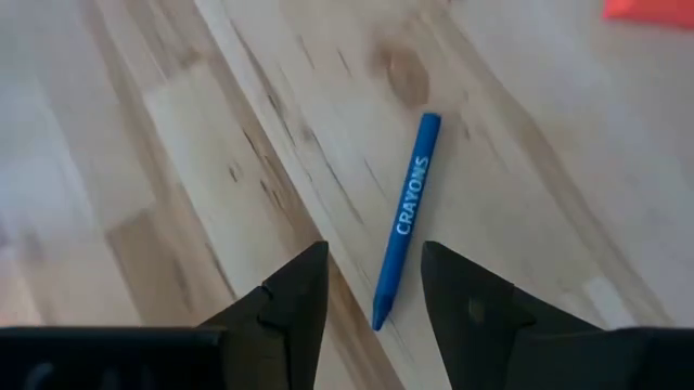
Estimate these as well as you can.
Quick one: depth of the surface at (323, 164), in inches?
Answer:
6.0 inches or so.
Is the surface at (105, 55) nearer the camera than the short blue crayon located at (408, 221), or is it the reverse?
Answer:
It looks like the short blue crayon located at (408, 221) is nearer.
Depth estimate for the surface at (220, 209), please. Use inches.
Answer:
Depth: 6.1 inches.
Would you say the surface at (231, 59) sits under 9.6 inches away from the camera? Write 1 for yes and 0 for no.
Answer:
1
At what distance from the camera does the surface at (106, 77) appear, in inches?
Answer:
Roughly 6.7 inches from the viewpoint.
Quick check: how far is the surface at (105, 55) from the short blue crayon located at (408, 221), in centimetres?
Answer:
Somewhere around 16.8 centimetres.
